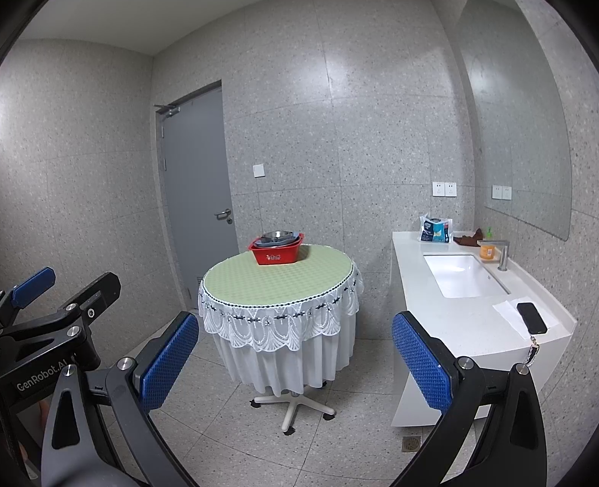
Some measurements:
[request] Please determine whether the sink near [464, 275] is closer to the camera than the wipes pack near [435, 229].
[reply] yes
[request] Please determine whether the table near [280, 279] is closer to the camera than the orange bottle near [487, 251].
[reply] yes
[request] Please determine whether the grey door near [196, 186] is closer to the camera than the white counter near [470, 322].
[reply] no
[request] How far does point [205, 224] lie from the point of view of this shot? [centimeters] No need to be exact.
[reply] That's 191 centimeters.
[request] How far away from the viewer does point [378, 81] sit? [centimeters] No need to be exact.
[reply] Roughly 123 centimeters.
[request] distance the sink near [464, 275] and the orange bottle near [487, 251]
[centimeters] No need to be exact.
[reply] Approximately 19 centimeters.
